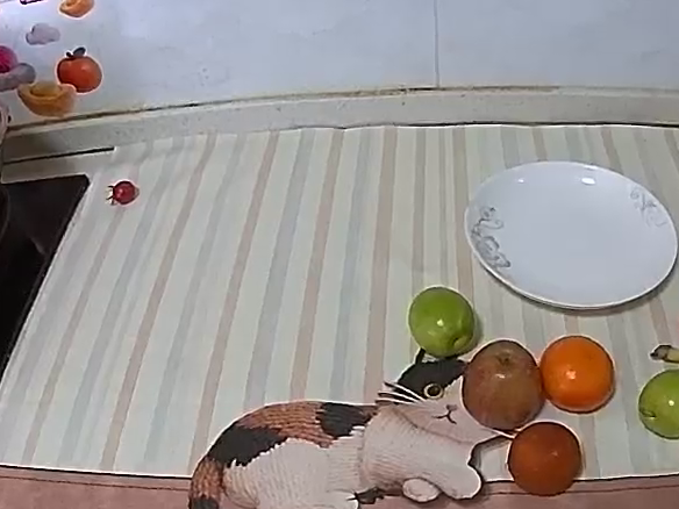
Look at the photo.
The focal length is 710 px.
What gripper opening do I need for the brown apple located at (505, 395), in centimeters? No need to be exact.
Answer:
Maybe 6 cm.
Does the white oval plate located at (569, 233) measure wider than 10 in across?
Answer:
No
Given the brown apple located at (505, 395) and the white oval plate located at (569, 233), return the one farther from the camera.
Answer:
It's the white oval plate.
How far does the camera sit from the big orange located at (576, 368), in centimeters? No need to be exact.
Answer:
54 cm.
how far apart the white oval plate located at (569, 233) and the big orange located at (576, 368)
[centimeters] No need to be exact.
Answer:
It's about 20 cm.
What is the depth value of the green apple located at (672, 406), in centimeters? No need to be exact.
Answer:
Depth: 52 cm.
